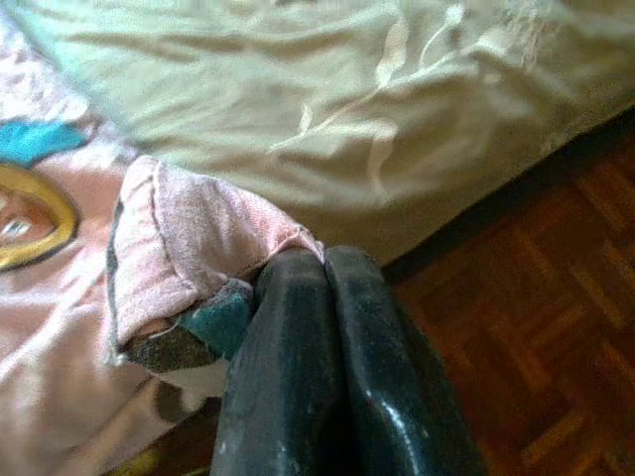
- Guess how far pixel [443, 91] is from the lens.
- About 30.3 centimeters.
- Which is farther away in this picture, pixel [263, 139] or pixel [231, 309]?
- Pixel [263, 139] is farther.
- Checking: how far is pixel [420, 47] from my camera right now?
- About 30.6 centimeters.
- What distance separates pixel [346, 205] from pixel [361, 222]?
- It's about 2.1 centimeters.
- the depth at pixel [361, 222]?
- Its depth is about 30.4 centimeters.
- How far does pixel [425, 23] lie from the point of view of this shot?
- The depth is 31.2 centimeters.
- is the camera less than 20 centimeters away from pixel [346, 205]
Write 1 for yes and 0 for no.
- 0
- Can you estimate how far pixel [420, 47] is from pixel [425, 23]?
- Looks like 2.3 centimeters.
